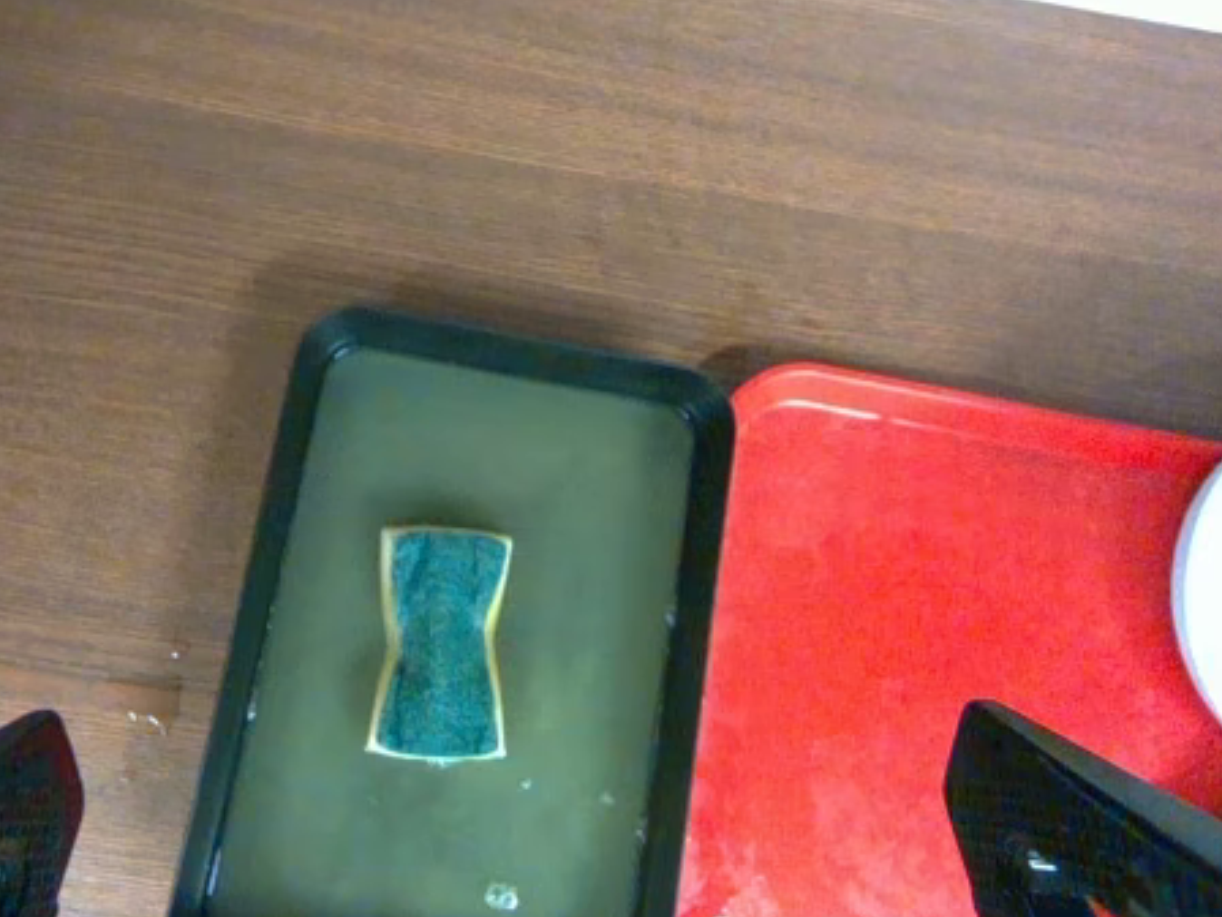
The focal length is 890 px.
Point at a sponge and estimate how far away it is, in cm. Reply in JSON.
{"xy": [447, 564], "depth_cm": 36.3}
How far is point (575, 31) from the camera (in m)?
0.46
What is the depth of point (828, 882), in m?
0.38
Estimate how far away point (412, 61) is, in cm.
44.5
